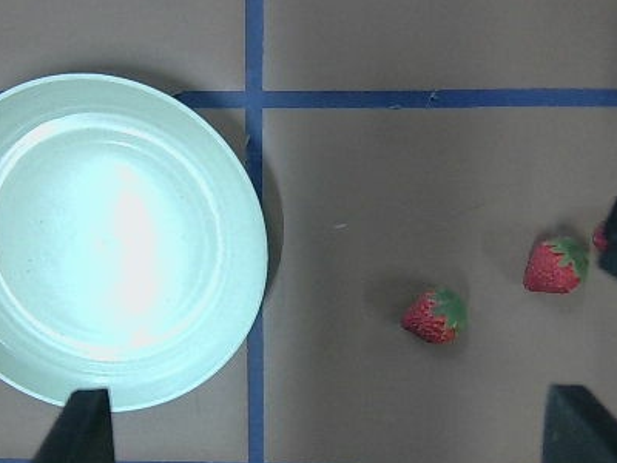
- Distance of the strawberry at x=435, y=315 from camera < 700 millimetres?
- yes
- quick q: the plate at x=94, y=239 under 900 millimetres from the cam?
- yes
